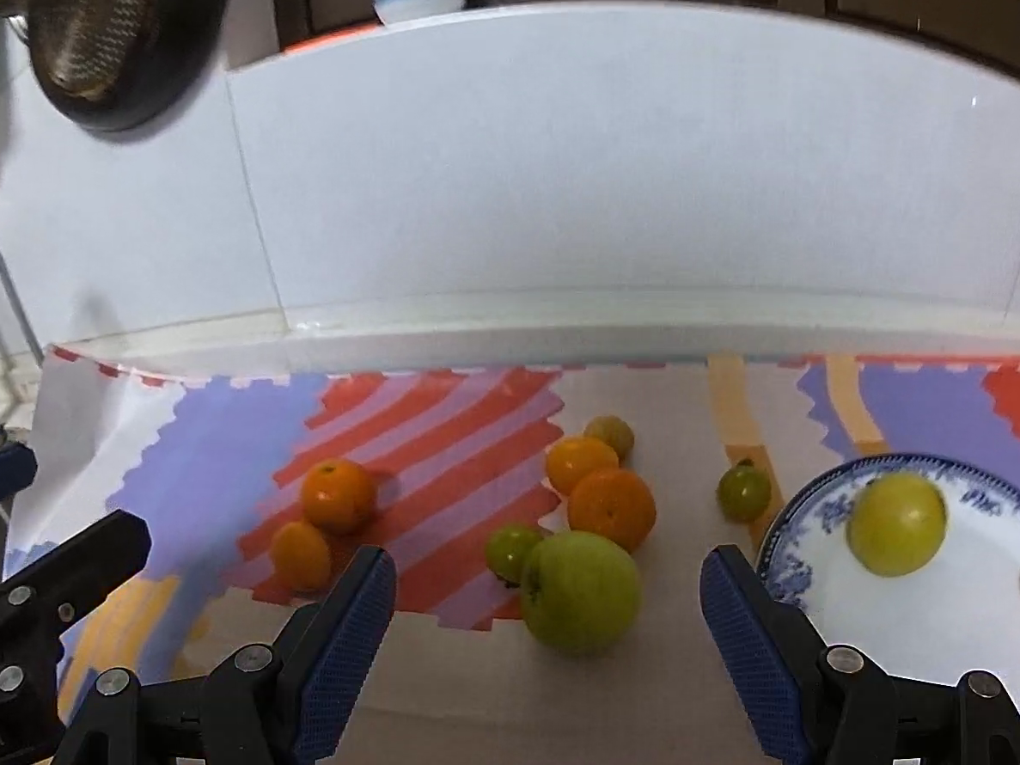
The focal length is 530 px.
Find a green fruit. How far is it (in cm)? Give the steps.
Location: (581, 586)
Endpoints: (522, 593), (640, 593)
Apparent size = 640 - 522 = 118 px
Physical size: about 4.5 cm
Depth = focal length * physical size / apparent size = 530 * 4.5 / 118 = 20.2 cm
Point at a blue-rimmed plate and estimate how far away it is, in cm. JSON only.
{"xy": [943, 621], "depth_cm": 18.4}
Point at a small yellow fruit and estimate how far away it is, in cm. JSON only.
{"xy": [609, 431], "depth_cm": 28.7}
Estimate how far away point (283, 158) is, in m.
0.292
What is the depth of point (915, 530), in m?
0.190
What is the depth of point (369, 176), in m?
0.301
